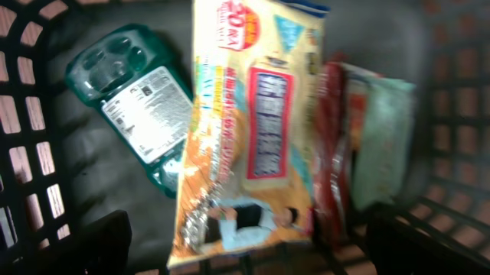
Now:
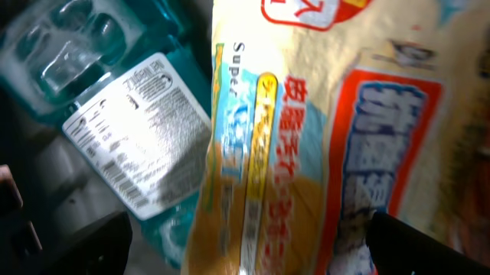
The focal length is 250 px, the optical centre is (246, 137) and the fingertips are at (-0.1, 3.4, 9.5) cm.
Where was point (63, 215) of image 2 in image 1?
[78, 184]
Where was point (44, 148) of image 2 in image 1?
[69, 134]
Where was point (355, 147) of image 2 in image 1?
[260, 102]
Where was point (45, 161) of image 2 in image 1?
[69, 143]
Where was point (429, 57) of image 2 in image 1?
[284, 64]
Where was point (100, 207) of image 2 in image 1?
[106, 177]
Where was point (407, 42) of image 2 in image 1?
[273, 57]
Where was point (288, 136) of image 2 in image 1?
[230, 92]
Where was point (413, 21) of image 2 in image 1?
[275, 49]
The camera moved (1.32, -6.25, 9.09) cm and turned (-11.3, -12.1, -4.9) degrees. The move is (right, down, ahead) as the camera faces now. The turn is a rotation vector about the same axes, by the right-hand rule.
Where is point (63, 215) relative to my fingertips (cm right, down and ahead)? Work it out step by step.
In image 1: (78, 184)
Lens distortion: small
Without the rotation = (78, 184) rotated by (11.3, 12.1, 4.9) degrees = (146, 121)
Shift in y = 121 − 215 = -94 px
Pixels from centre = 121 − 137 = -16 px
Depth = (focal length × move down − pixels from centre × move ahead) ÷ shift = (250 × (-6.25) − (-16) × 9.09) ÷ (-94) = (-1562.5 − (-145.44)) ÷ (-94) = -1417.06 ÷ (-94) = 15.1 cm
Right of the camera ≈ -11.3 cm
Down from the camera ≈ 4.7 cm
From the fingertips = (right, down, depth) − fingertips = (-11.3, 4.7, 15.1) − (-0.1, 3.4, 9.5) = (-11.2, 1.3, 5.6) cm
Between the fingers? no
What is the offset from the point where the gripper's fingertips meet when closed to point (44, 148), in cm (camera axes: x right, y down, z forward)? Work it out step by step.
In image 1: (69, 134)
Lens distortion: small
Without the rotation = (69, 134) rotated by (11.3, 12.1, 4.9) degrees = (138, 75)
Shift in x = 138 − 44 = 94 px
Pixels from centre = 138 − 246 = -108 px
Depth = (focal length × move right − pixels from centre × move ahead) ÷ shift = (250 × 1.32 − (-108) × 9.09) ÷ 94 = (330 − (-981.72)) ÷ 94 = 1311.72 ÷ 94 = 14.0 cm
Right of the camera ≈ -11.6 cm
Down from the camera ≈ 0.6 cm
From the fingertips = (right, down, depth) − fingertips = (-11.6, 0.6, 14.0) − (-0.1, 3.4, 9.5) = (-11.5, -2.8, 4.5) cm
Between the fingers? no
